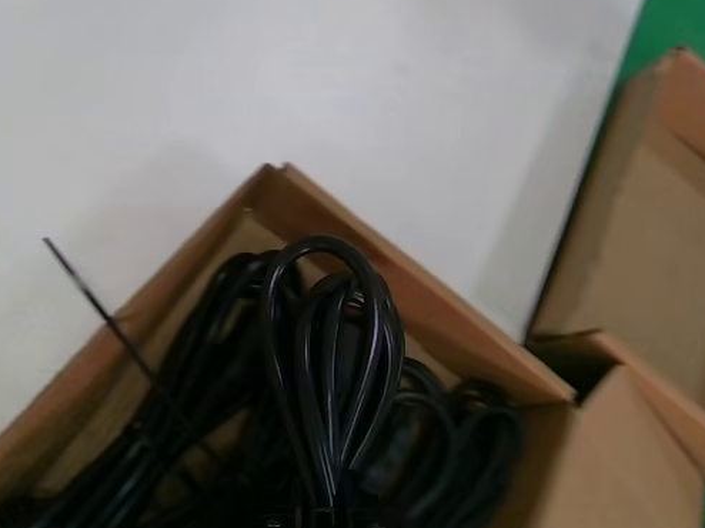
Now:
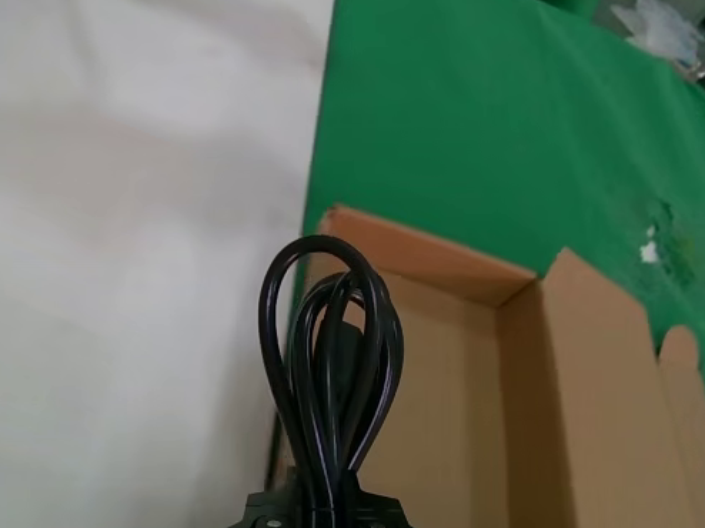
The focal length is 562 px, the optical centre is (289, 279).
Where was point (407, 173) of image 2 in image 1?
out of view
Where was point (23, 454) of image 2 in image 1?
[362, 165]
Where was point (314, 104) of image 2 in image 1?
out of view
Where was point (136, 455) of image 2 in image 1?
[447, 206]
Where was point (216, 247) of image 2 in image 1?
[541, 55]
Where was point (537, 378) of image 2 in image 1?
out of view
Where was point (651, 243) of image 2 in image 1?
out of view
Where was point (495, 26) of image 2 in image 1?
out of view
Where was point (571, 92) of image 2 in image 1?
out of view
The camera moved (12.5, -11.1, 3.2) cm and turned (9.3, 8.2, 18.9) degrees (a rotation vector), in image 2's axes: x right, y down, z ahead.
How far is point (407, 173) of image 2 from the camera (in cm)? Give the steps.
In image 1: out of view, so can't triangulate
Depth ≈ 52.6 cm
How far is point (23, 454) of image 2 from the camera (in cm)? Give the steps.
In image 1: (362, 165)
Lens distortion: small
Corrected for the turn = (362, 165) rotated by (-9.3, -8.2, -18.9) degrees = (257, 253)
Shift in x = 257 - 23 = 234 px
Pixels from centre = 257 - 289 = -32 px
Depth = (focal length * move right - pixels from centre * move ahead) / shift = (562 * 12.5 - (-32) * 3.2) / 234 = (7025 - (-102.4)) / 234 = 7127.4 / 234 = 30.5 cm
